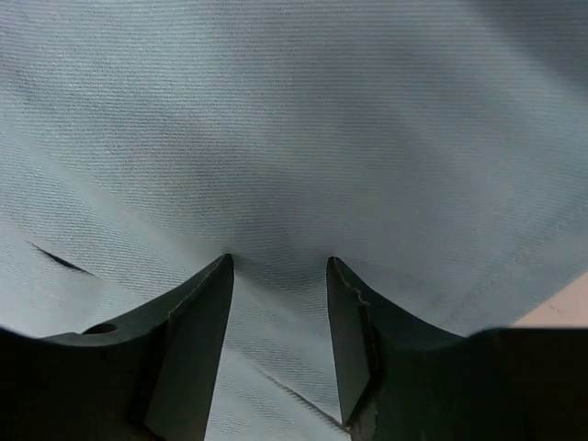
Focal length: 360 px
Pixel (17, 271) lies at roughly 17.2 cm from the camera.
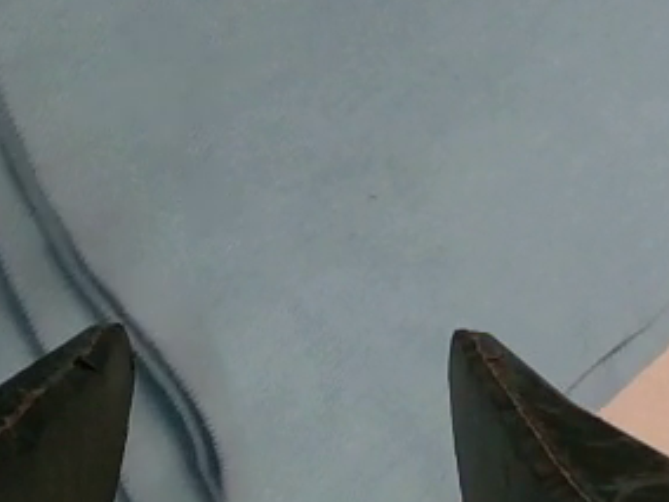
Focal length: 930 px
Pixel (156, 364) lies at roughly 20.0 cm from the camera.
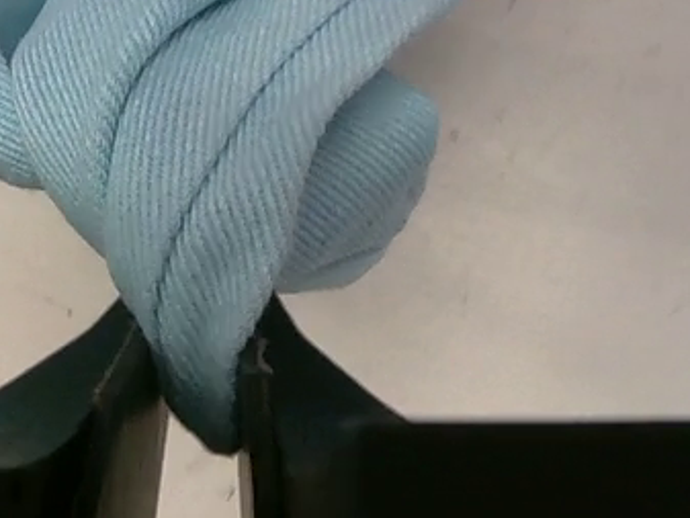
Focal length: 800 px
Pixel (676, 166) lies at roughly 37.1 cm from the camera.
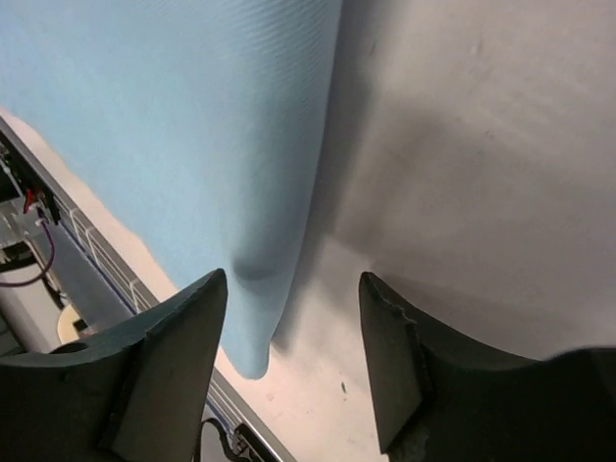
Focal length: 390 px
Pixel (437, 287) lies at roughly 13.1 cm from the camera.
